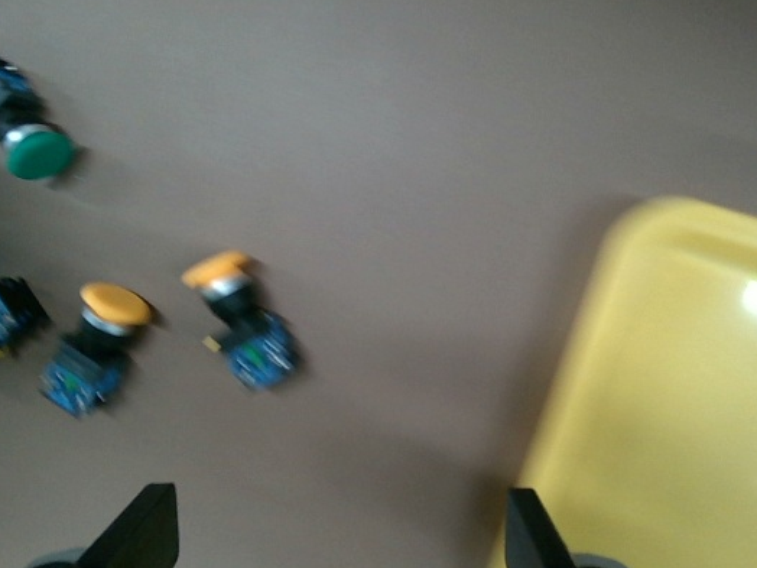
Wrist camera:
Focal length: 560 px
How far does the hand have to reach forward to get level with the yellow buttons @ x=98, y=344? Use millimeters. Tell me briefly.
The approach-axis offset between the TCP and the yellow buttons @ x=98, y=344 is 177 millimeters.
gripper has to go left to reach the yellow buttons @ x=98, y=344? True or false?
True
